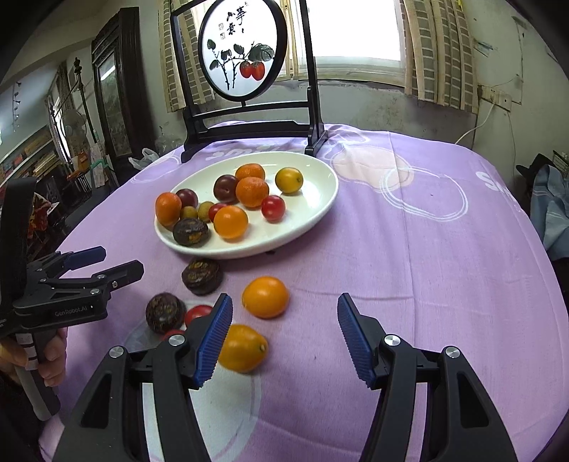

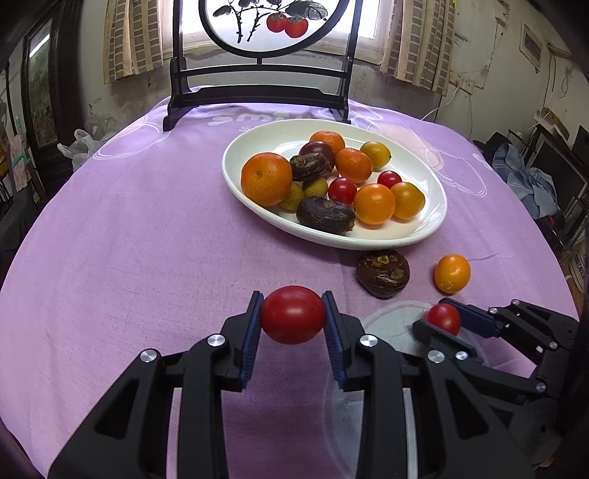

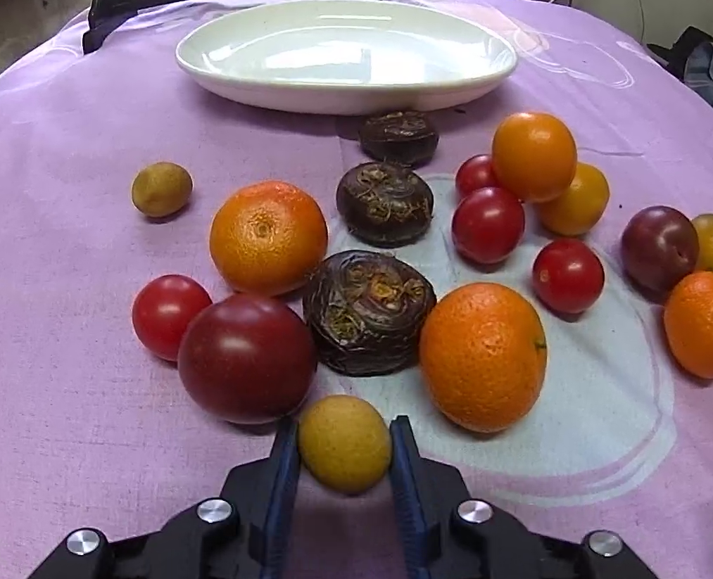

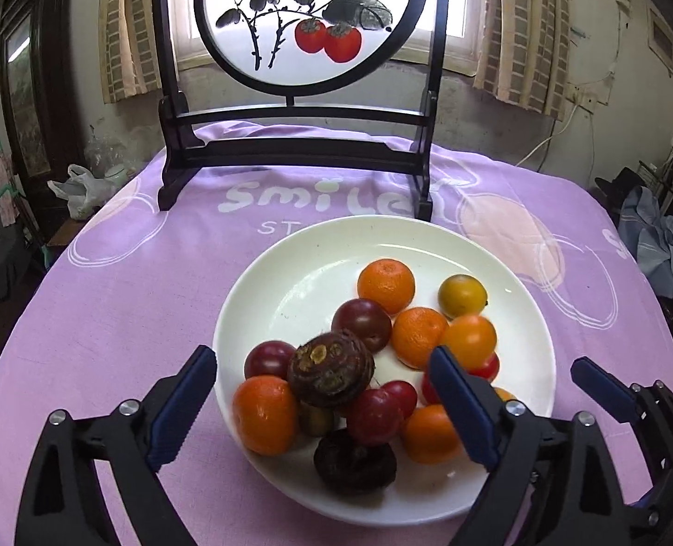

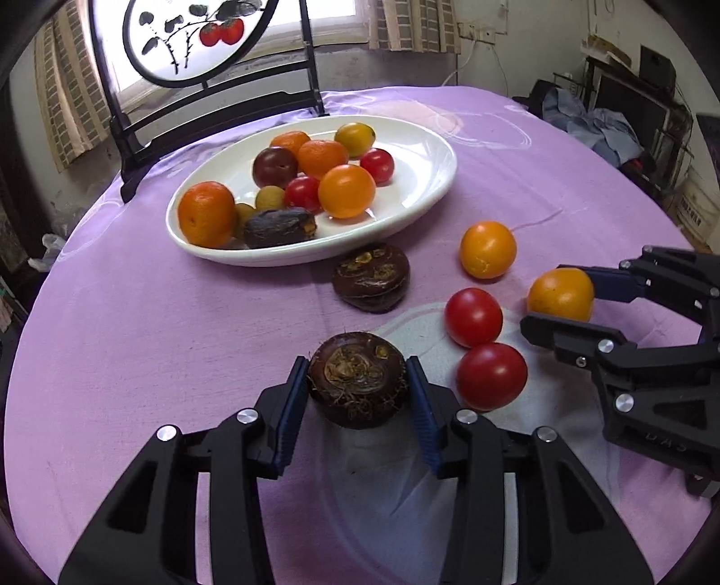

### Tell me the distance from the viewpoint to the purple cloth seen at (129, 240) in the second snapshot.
Approx. 17.3 centimeters.

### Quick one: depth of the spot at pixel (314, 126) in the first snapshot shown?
Approx. 40.0 centimeters.

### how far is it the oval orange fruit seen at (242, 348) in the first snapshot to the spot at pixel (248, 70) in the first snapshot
Approx. 49.5 centimeters.

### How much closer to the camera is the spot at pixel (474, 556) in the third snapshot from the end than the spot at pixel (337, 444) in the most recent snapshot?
4.5 centimeters.

